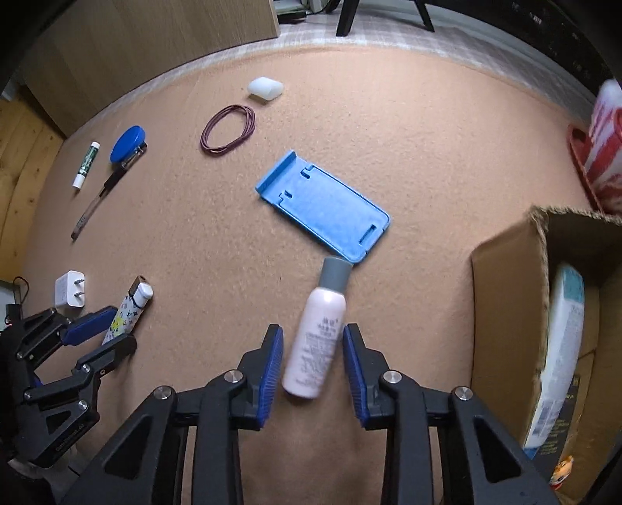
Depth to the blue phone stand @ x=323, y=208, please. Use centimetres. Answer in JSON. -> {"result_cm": 13}
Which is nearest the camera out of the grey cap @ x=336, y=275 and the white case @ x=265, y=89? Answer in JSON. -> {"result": "grey cap"}
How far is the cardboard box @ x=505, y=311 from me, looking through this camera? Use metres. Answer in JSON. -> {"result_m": 0.08}
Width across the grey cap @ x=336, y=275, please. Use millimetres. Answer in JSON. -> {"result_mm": 14}
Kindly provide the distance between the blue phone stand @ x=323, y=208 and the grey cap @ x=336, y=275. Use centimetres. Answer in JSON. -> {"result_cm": 4}
